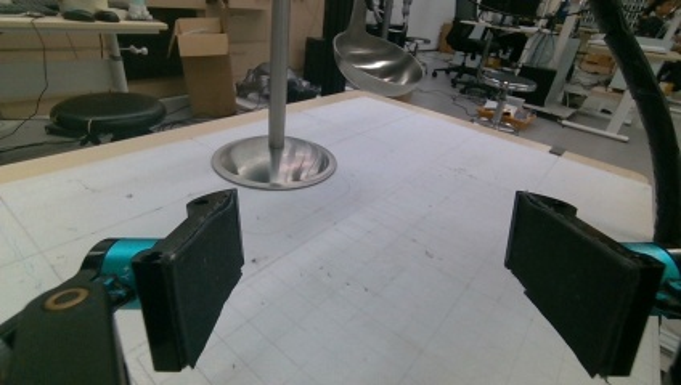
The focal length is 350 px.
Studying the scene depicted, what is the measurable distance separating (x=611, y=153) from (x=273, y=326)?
2805mm

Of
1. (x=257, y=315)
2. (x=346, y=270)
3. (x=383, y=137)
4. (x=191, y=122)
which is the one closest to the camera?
(x=257, y=315)

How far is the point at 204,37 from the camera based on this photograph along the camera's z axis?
2.001m

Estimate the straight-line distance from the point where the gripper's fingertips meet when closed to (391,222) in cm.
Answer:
23.0

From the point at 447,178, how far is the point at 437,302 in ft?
0.705

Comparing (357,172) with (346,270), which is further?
(357,172)

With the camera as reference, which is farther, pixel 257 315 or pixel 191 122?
pixel 191 122

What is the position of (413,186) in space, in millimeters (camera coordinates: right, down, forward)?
(85, -7, 407)

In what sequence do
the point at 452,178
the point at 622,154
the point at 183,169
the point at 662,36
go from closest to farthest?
the point at 183,169
the point at 452,178
the point at 622,154
the point at 662,36

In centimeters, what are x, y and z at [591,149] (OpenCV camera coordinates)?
(169.4, -28.7, 233.3)

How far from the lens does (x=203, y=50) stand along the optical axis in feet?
6.650

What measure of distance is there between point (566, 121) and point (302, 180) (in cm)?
309.0

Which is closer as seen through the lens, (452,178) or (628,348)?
(628,348)

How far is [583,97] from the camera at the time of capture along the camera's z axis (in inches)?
127.74

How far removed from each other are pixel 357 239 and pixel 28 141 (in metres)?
2.105

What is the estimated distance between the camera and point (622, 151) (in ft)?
7.699

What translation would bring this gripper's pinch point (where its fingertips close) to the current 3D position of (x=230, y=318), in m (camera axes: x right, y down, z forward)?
(-0.081, 0.074, 0.111)

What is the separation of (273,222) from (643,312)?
28.2 cm

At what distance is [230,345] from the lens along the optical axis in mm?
208

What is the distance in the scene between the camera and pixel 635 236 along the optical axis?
36.3 centimetres

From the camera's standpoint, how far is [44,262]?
250 millimetres

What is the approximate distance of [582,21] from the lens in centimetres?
301.9

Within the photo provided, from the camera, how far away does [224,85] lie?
2.196m

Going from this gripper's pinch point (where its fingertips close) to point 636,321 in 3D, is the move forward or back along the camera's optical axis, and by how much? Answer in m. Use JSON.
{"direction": "back", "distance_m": 0.051}

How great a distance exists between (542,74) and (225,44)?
2.479 meters

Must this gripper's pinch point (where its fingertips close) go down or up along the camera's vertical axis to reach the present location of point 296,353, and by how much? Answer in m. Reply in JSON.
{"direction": "down", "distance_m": 0.089}

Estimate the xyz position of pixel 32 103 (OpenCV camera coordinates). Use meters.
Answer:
(-1.624, -0.470, 1.825)
